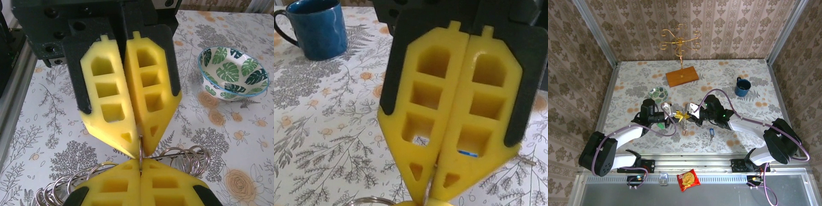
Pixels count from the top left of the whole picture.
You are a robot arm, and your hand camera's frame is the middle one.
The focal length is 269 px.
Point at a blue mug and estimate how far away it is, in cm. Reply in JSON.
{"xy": [316, 26], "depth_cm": 42.5}
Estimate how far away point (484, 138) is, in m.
0.094
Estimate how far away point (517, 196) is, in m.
0.253
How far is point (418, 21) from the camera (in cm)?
9.4
